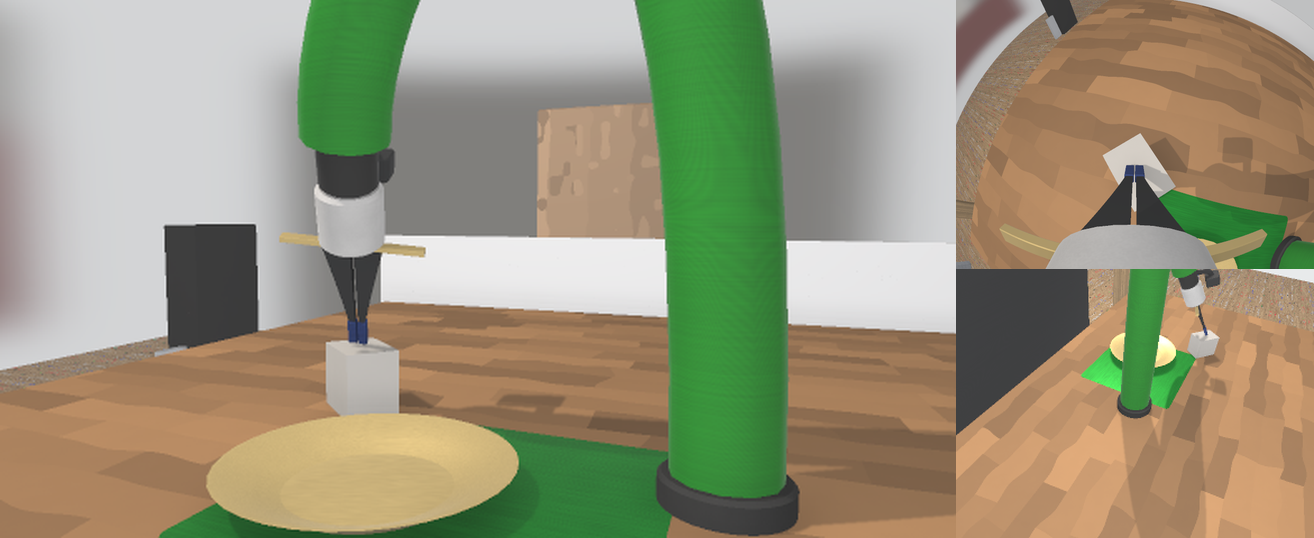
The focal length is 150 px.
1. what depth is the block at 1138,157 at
0.170 meters from the camera.
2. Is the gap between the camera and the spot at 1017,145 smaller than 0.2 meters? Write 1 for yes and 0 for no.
0
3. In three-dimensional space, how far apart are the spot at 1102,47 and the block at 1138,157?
Estimated: 0.337 meters.
